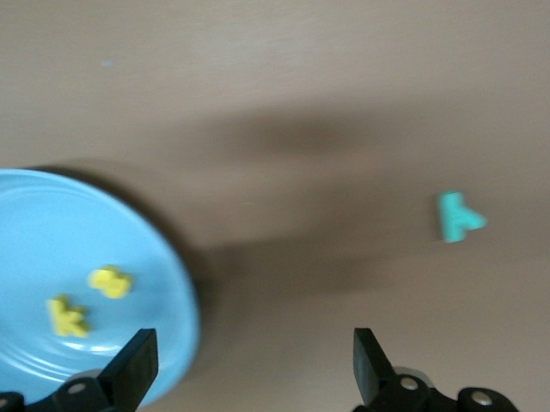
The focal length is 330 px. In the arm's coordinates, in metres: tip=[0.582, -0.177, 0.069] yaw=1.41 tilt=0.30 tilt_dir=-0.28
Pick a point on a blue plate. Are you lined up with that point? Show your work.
Blue plate: at (64, 229)
Where the gripper would land: (266, 257)
Error right in the picture ≈ -0.138 m
Error up in the picture ≈ 0.025 m
Picture right, in the arm's axes = (cos(yaw), sin(yaw)) = (cos(1.41), sin(1.41)) = (0.160, 0.987)
Picture up, in the arm's axes = (-sin(yaw), cos(yaw)) = (-0.987, 0.160)
Move = error right · picture right + error up · picture up = -0.138 · (0.160, 0.987) + 0.025 · (-0.987, 0.160) = (-0.047, -0.132) m
Goal = tip + move = (0.582, -0.177) + (-0.047, -0.132) = (0.535, -0.309) m
Length of the move = √((-0.047)² + (-0.132)²) = 0.140 m
Lined up (within 0.02 m)? 0.140 ≥ 0.02, so no
